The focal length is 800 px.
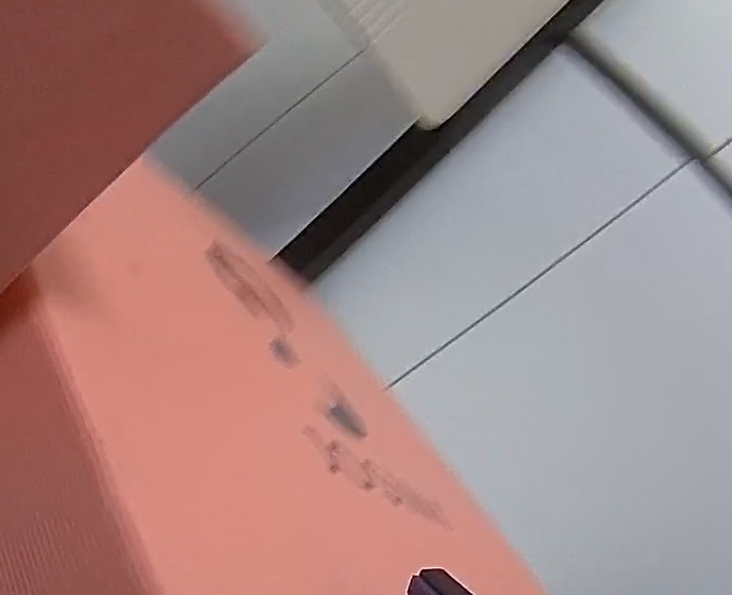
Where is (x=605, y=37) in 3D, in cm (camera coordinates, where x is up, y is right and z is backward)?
(24.9, 23.5, -72.1)

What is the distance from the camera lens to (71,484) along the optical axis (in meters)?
0.111

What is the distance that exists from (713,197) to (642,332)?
133mm

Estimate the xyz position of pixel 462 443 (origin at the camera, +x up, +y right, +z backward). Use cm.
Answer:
(-11.3, 7.8, -62.5)

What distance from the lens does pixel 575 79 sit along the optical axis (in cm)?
71.4

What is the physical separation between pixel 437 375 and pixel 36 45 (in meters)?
0.579

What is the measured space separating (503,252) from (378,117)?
0.217 metres

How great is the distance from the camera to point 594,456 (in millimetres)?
582

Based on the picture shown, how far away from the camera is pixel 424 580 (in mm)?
142

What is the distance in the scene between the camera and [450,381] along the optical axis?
65.0 centimetres

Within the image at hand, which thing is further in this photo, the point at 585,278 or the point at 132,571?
the point at 585,278

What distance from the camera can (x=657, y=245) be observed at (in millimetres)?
623

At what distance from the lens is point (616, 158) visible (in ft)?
2.188

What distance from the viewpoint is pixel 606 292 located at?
2.056 ft

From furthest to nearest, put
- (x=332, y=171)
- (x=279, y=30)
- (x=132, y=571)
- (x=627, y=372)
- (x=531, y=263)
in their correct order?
(x=279, y=30) → (x=332, y=171) → (x=531, y=263) → (x=627, y=372) → (x=132, y=571)

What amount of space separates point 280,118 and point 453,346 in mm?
350

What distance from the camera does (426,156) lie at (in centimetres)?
70.9

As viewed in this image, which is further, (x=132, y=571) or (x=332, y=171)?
(x=332, y=171)

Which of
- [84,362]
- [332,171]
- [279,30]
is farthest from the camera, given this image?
[279,30]

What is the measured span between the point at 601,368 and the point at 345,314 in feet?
0.769

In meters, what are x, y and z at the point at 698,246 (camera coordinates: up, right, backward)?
(0.046, 0.270, -0.610)

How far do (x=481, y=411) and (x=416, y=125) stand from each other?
10.29 inches

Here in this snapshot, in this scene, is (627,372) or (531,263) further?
(531,263)
